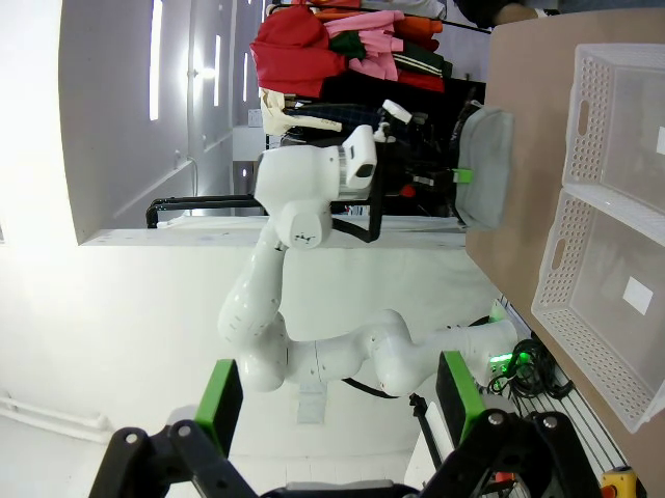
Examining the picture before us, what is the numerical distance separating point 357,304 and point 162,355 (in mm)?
1300

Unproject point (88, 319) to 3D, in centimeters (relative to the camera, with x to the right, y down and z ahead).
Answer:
(-160.1, 41.9, 208.2)

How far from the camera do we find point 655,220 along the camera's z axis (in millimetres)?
331

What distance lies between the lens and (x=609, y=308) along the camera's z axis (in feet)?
1.475

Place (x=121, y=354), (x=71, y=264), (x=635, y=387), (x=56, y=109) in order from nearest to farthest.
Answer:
(x=635, y=387) < (x=56, y=109) < (x=71, y=264) < (x=121, y=354)

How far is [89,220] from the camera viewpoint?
6.609 feet

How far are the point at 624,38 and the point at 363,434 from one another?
9.325 feet

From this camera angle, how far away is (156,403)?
2404 mm

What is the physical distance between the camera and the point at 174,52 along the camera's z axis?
127.89 inches

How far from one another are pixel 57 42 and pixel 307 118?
58.31 inches

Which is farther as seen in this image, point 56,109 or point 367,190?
point 56,109

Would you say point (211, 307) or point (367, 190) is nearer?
point (367, 190)

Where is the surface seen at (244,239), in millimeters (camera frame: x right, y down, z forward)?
(-491, -87, 2039)

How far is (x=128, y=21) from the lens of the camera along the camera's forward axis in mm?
2138

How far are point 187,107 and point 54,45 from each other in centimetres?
258.1

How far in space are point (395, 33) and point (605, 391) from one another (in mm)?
1768

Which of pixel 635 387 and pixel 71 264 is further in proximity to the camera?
pixel 71 264

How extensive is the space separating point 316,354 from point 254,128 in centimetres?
584.1

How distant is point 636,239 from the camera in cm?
39.5

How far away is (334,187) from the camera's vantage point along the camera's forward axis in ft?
1.794

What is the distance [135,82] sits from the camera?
249.2cm

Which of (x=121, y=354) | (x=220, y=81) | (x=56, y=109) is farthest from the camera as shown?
(x=220, y=81)

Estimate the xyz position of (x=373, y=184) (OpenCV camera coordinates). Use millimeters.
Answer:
(58, -105, 550)
